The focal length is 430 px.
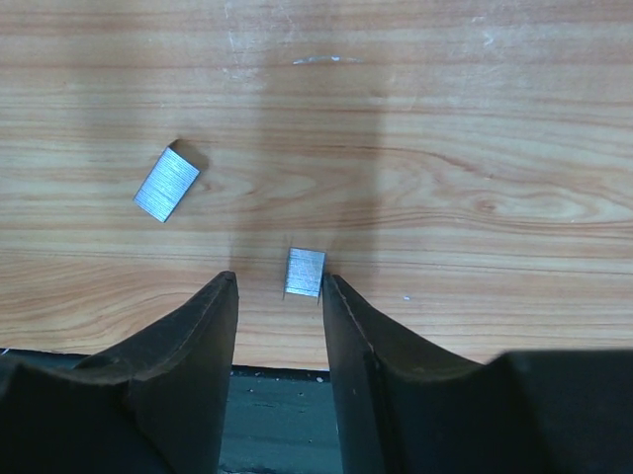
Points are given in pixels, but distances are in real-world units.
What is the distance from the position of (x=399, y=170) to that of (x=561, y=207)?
50mm

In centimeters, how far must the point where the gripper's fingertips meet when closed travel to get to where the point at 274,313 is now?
1.7

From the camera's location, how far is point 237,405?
0.603ft

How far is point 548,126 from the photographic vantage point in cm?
12.1

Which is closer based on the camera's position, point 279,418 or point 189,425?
point 189,425

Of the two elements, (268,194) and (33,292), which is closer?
(268,194)

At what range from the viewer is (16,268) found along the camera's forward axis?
16.0 centimetres

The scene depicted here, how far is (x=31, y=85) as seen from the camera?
124mm

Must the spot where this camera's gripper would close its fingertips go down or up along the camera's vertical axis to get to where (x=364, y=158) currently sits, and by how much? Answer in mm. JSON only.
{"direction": "up", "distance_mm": 41}

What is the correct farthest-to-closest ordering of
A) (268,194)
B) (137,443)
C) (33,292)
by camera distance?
(33,292) > (268,194) > (137,443)

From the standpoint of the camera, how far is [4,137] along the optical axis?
0.133 meters

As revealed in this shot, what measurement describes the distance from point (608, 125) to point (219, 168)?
111 mm

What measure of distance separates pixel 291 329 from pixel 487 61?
0.110m

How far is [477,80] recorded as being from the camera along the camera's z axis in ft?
0.381

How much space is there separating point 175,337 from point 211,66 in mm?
76

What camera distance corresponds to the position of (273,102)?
0.401 feet

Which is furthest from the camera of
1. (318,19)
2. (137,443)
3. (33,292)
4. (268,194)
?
(33,292)

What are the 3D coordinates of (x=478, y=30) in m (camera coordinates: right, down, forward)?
(0.041, -0.053, 0.110)

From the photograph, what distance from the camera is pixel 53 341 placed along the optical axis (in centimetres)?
17.8

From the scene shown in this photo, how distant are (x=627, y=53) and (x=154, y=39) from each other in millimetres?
124

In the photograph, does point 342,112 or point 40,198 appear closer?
point 342,112

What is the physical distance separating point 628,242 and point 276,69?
0.388ft

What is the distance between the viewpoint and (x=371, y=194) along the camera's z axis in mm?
134

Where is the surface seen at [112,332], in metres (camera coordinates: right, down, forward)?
(-0.086, 0.040, 0.172)

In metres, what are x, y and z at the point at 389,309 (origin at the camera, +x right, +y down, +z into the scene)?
(0.026, 0.026, 0.155)

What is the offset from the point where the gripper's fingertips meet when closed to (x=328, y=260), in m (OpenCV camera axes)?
(0.021, -0.009, -0.002)

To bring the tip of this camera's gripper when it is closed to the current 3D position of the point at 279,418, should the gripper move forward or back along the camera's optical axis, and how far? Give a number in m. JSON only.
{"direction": "forward", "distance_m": 0.037}
